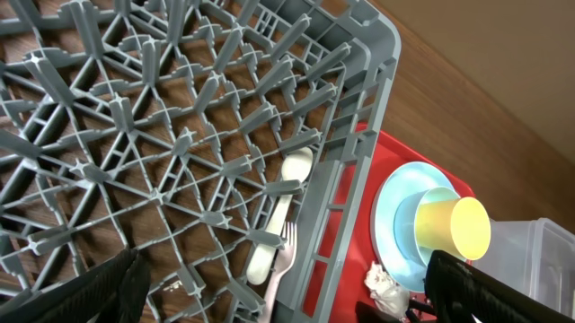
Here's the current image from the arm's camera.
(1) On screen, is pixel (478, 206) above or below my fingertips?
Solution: In the picture, pixel (478, 206) is above the fingertips.
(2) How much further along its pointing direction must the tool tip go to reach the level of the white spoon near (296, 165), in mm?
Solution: 229 millimetres in the pointing direction.
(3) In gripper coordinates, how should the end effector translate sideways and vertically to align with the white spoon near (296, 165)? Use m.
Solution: Move 0.01 metres to the right and 0.08 metres down.
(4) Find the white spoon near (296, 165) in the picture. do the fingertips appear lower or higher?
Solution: The fingertips are lower in the picture.
